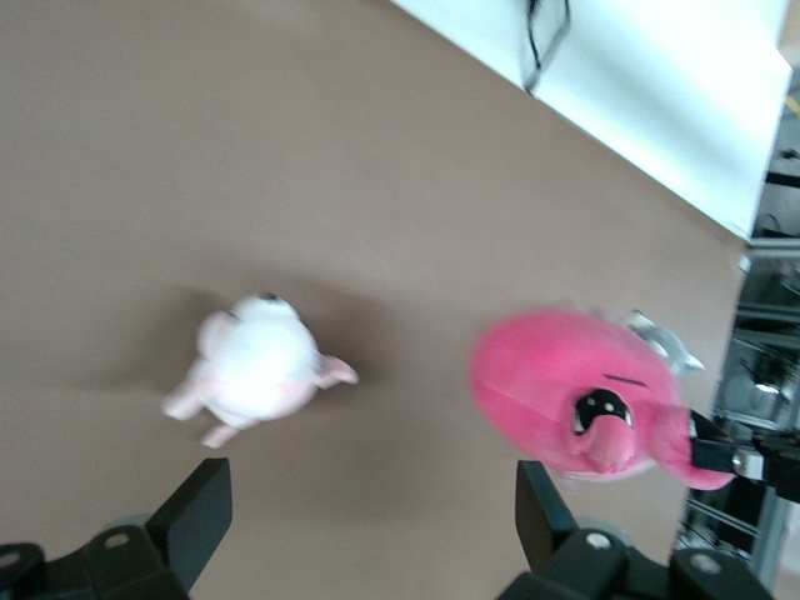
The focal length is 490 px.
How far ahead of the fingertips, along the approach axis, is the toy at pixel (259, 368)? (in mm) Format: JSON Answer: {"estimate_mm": 236}
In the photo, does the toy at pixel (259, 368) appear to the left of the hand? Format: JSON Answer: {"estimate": true}
